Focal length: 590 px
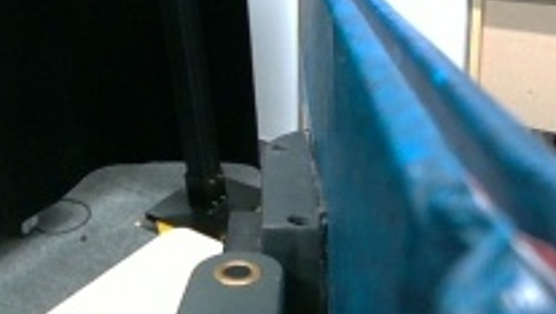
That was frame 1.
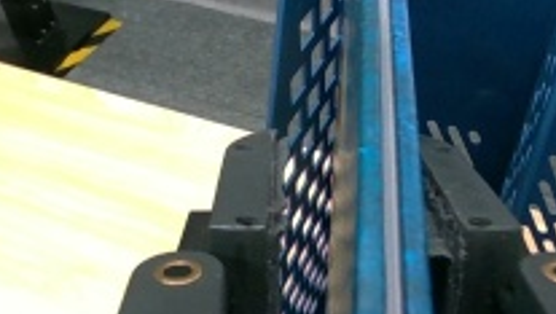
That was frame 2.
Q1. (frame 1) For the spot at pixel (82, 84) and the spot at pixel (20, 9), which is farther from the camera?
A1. The spot at pixel (82, 84).

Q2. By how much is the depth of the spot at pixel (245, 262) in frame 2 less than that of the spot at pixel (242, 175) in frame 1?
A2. 1.91 metres.

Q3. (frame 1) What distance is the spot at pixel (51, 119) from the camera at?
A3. 1.68 metres.

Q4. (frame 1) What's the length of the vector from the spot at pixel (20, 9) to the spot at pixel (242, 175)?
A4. 0.87 metres.

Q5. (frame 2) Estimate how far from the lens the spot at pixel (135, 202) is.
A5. 0.45 metres.

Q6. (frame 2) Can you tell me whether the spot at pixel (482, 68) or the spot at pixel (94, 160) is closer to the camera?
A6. The spot at pixel (482, 68).

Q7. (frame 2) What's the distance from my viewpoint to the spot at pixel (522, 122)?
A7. 0.28 metres.

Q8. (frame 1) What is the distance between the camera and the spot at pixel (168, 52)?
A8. 1.65 metres.

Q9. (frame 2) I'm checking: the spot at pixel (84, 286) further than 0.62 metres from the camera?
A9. No.

